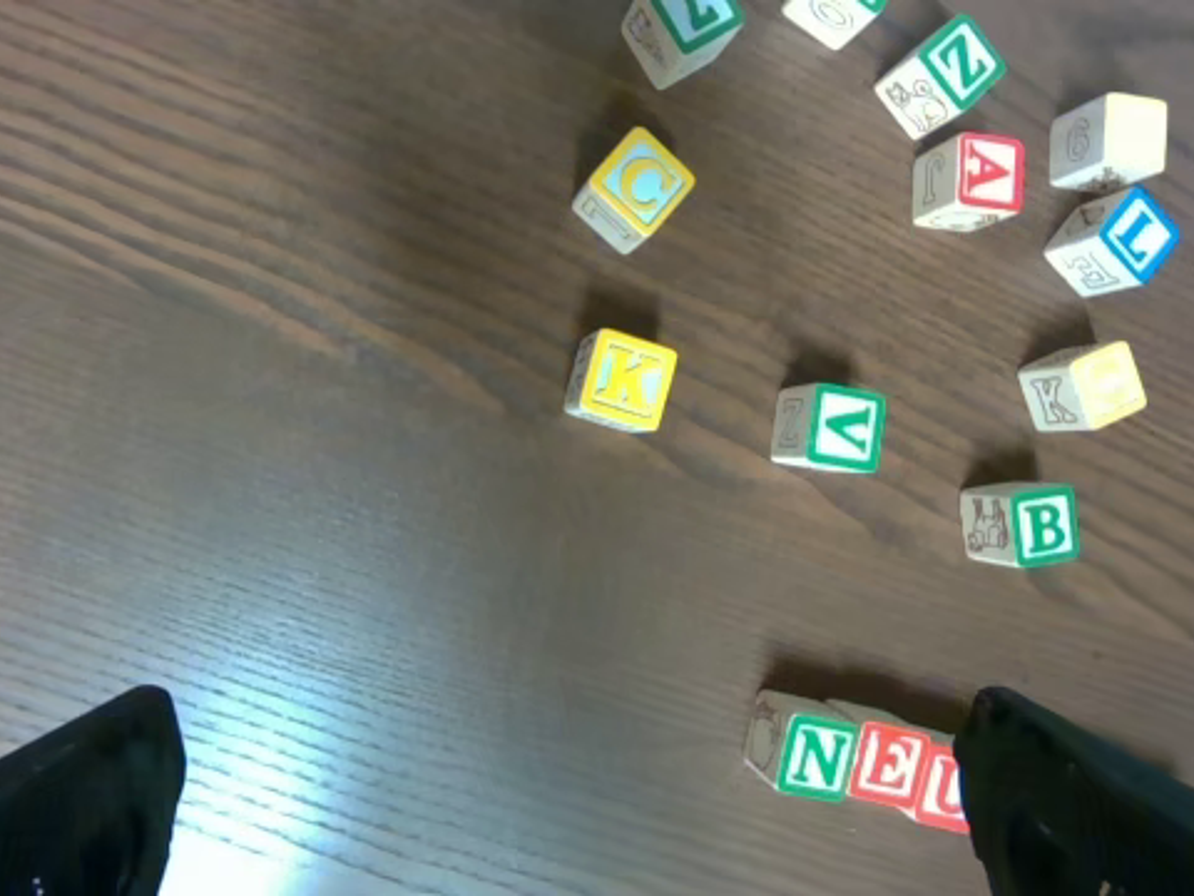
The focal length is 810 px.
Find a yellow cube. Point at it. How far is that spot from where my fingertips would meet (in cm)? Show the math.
Where the fingertips would meet: at (556, 735), depth ≈ 9.5 cm
Yellow cube: at (620, 377), depth ≈ 28.8 cm
Forward = object depth - fingertip depth = 28.8 - 9.5 = 19.3 cm
Right of the fingertips ≈ 2.1 cm
Down from the fingertips ≈ -5.9 cm
Total distance = √(forward² + right² + down²) = √(19.3² + 2.1² + (-5.9)²) = 20.3 cm
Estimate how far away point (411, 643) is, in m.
0.303
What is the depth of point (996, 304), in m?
0.354
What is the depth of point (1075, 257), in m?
0.347
